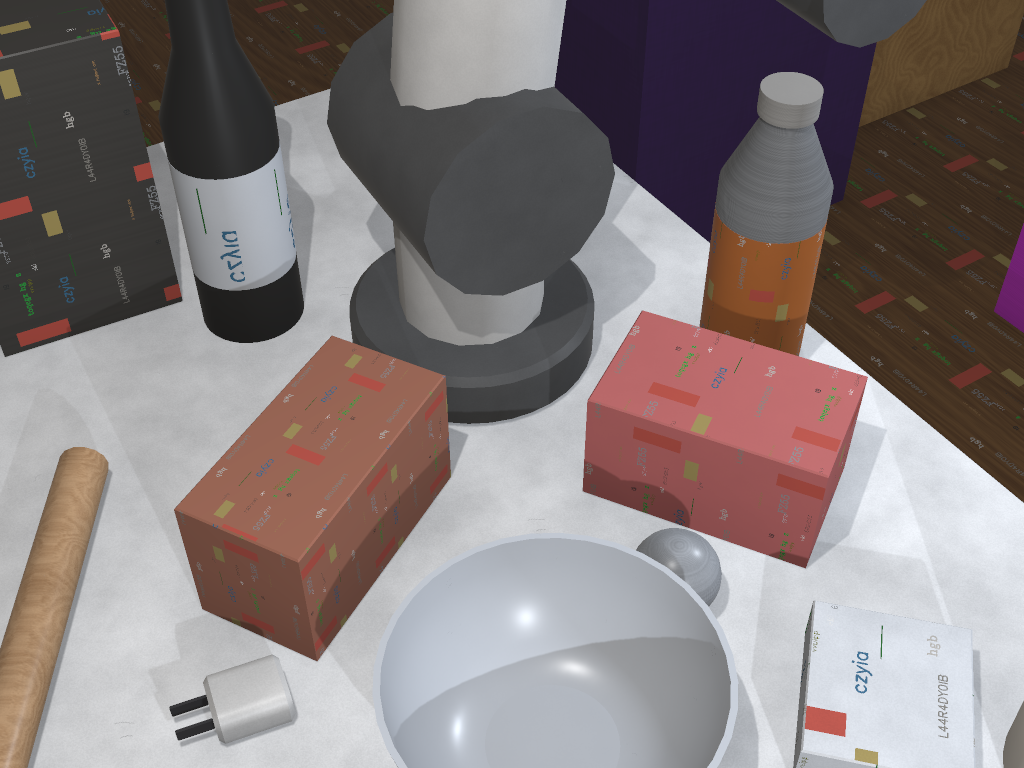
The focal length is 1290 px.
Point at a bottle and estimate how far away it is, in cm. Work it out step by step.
Location: (770, 220)
Edges: (716, 198), (826, 220)
Span in the image = sqrt((826 - 716)^2 + (220 - 198)^2) = 112 px
Physical span: about 5.6 cm
Depth = focal length * physical span / span in the image = 1290 * 5.6 / 112 = 64.5 cm
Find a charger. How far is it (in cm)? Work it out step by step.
Location: (241, 701)
Edges: (219, 672), (240, 738)
Span in the image = sqrt((240 - 219)^2 + (738 - 672)^2) = 69 px
Physical span: about 3.0 cm
Depth = focal length * physical span / span in the image = 1290 * 3.0 / 69 = 56.1 cm
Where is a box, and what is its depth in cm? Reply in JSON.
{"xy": [721, 435], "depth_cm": 60.4}
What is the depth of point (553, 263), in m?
0.658
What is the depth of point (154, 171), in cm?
87.8
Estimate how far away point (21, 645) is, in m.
0.572
